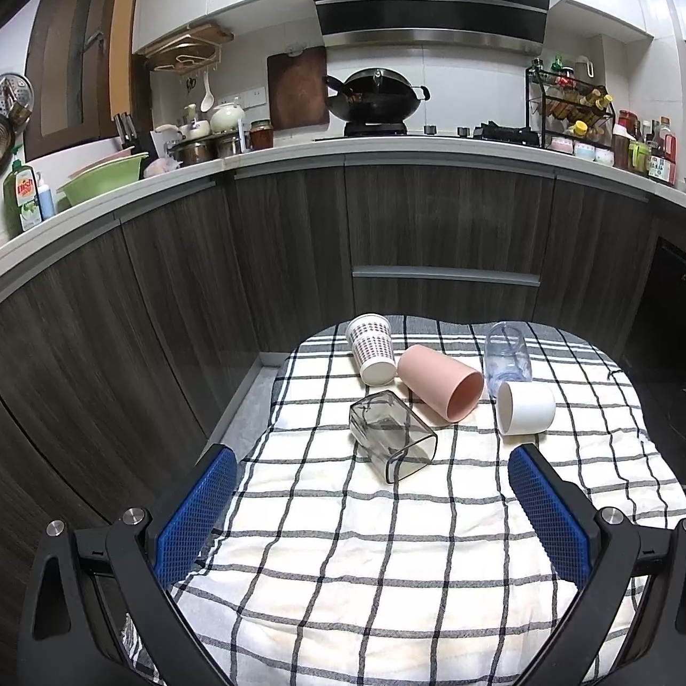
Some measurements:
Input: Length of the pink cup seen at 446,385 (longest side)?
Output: about 12.5 cm
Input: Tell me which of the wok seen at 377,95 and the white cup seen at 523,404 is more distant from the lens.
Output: the wok
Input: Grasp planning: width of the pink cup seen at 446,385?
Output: about 6.8 cm
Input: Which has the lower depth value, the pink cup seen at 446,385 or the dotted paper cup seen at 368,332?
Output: the pink cup
